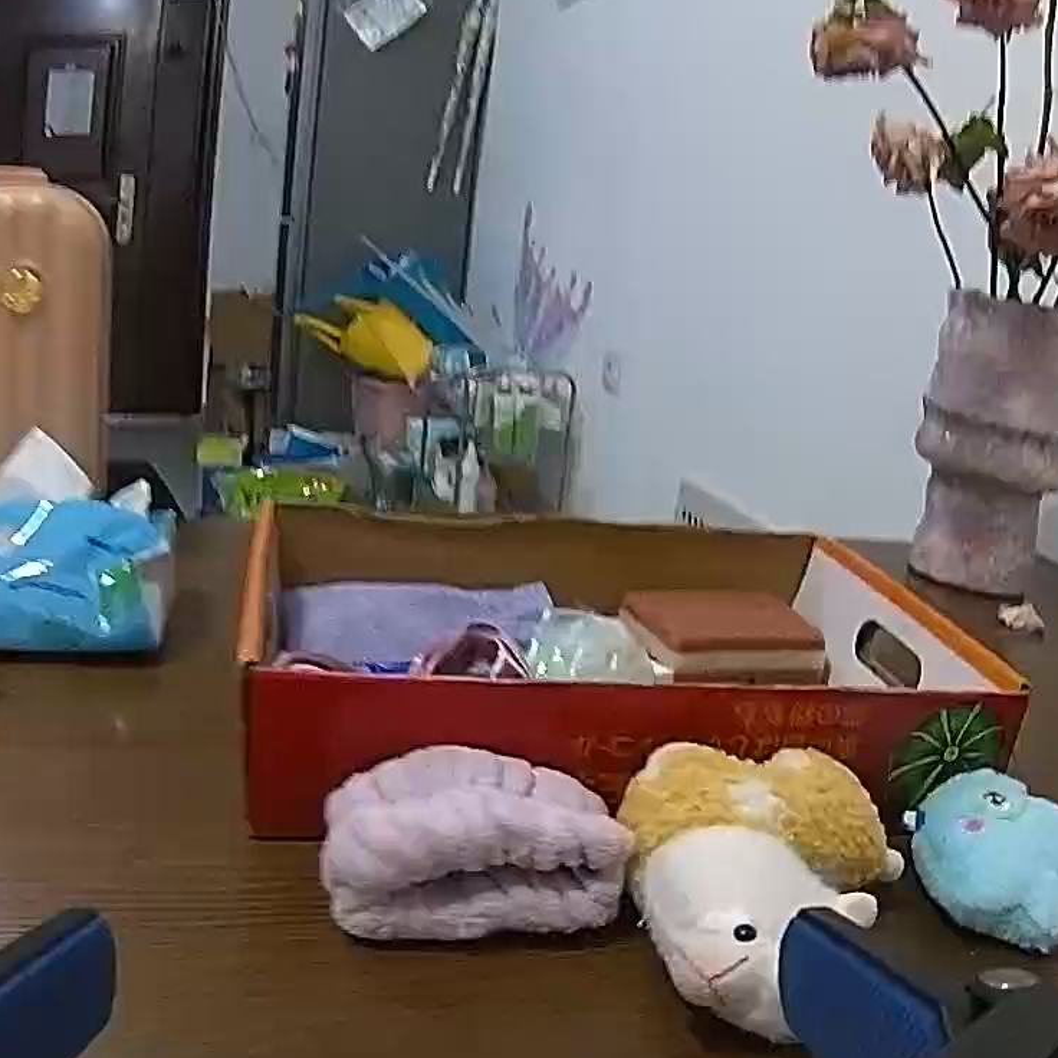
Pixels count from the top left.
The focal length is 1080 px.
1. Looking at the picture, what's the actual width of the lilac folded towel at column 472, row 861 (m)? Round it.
Approx. 0.07m
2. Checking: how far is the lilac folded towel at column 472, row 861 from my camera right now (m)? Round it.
Approx. 0.33m
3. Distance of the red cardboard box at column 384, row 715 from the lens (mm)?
Approx. 372mm
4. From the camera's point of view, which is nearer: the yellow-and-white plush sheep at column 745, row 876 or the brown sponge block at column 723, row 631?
The yellow-and-white plush sheep
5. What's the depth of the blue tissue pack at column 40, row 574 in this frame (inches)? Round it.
Approx. 20in
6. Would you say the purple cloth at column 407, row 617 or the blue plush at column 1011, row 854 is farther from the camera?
The purple cloth
